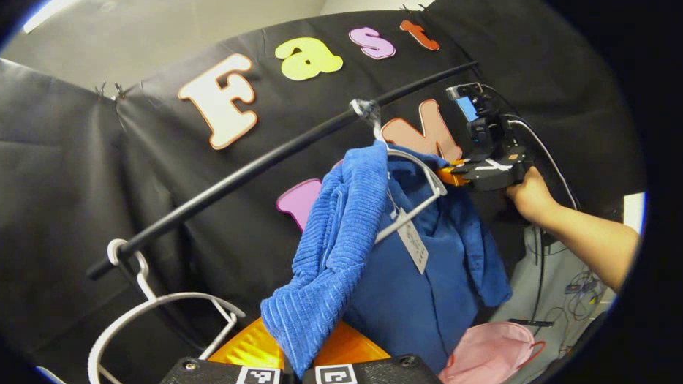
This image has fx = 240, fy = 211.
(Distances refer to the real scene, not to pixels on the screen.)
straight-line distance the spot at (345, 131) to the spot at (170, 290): 71 centimeters.
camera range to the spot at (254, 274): 63 centimeters.
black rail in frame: Yes.
